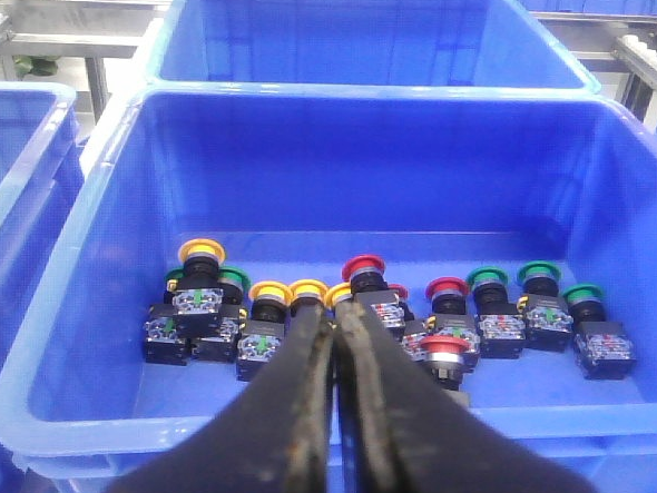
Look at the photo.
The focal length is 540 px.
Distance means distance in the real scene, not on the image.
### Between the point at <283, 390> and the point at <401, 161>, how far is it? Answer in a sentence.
The direct distance between the point at <401, 161> and the point at <283, 390> works out to 44.9 cm.

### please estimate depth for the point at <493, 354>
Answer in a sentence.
The range from the camera to the point at <493, 354> is 46.8 cm.

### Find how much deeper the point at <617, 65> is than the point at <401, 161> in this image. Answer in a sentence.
Seen from the camera, the point at <617, 65> lies further off than the point at <401, 161> by about 60.9 cm.

